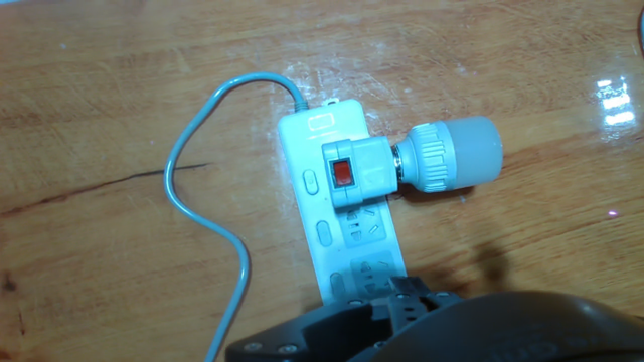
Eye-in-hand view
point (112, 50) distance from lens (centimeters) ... 40
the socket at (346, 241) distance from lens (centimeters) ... 36
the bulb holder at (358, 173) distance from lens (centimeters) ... 30
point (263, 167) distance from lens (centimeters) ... 39
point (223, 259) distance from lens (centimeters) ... 39
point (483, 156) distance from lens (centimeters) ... 30
